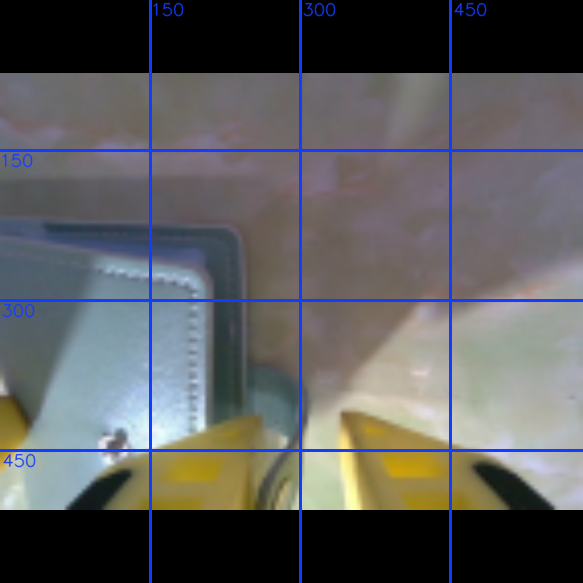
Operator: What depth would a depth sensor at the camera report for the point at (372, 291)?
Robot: Looks like 9.6 centimeters.
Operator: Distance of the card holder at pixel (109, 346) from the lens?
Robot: Somewhere near 9.2 centimeters.
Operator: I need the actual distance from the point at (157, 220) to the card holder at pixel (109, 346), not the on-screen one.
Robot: 3.6 centimeters or so.
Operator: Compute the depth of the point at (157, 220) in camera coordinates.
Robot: The point at (157, 220) sits about 9.8 centimeters away.
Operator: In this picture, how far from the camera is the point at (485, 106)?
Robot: Estimated at 7.9 centimeters.
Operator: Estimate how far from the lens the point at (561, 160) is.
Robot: Depth: 8.0 centimeters.
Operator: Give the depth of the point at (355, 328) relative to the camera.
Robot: Maybe 10.0 centimeters.
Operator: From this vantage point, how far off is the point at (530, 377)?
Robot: Close to 9.8 centimeters.
